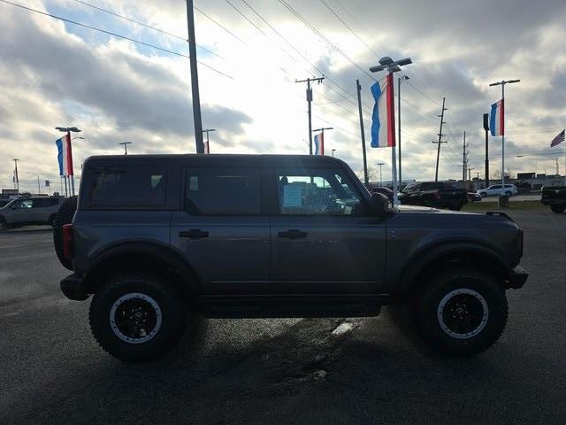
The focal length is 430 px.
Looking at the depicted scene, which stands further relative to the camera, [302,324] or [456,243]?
[302,324]

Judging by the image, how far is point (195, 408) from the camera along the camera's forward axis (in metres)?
3.23

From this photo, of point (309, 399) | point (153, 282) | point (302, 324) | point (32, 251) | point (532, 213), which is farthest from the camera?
point (532, 213)

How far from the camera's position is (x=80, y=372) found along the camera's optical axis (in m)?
3.93

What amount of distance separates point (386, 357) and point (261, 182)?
2084mm

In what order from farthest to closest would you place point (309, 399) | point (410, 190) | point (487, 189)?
point (487, 189) > point (410, 190) > point (309, 399)

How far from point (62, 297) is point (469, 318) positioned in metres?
5.93

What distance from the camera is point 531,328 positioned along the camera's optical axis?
489 centimetres

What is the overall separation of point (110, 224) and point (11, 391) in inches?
62.4

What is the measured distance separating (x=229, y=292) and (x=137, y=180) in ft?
4.68

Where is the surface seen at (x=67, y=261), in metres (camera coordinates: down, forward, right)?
(0.52, 4.59, -2.30)

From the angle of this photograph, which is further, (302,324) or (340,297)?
(302,324)

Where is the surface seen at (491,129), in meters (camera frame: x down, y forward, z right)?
(-6.06, 31.53, 15.27)

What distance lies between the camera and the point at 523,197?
51.3 metres

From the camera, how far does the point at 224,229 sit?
13.3 feet

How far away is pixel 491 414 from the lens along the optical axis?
3.09m

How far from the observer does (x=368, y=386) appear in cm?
356

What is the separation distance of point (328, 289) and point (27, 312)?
14.5 ft

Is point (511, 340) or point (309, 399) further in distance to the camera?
point (511, 340)

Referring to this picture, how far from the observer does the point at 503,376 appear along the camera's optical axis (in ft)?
12.1

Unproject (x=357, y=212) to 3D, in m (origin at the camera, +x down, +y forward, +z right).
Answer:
(0.00, 4.18, 0.73)

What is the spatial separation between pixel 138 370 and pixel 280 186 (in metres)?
2.18

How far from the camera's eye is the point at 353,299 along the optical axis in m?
4.17
